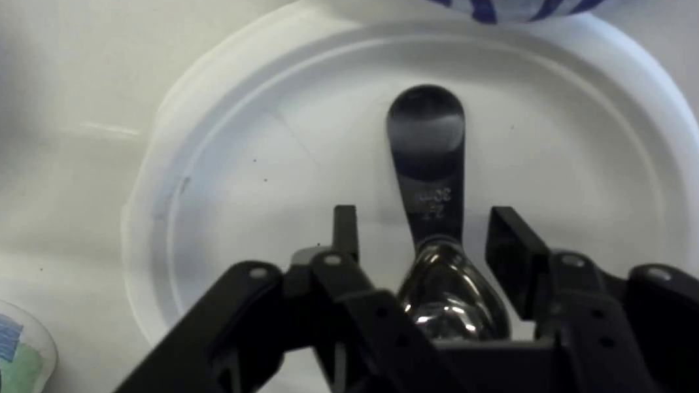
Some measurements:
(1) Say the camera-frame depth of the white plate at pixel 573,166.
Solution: 18.2cm
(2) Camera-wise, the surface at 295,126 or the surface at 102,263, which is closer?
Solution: the surface at 295,126
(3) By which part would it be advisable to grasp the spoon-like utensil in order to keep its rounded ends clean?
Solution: Its narrow middle section
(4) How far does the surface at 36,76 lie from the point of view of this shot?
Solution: 17.1cm
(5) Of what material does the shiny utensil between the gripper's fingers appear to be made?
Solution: Metal
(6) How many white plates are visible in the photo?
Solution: One
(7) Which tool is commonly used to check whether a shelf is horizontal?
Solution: A spirit level
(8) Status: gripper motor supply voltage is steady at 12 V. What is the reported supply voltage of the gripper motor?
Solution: The reported supply voltage of the gripper motor is 12 V.
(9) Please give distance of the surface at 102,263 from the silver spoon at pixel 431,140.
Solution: 15.1cm
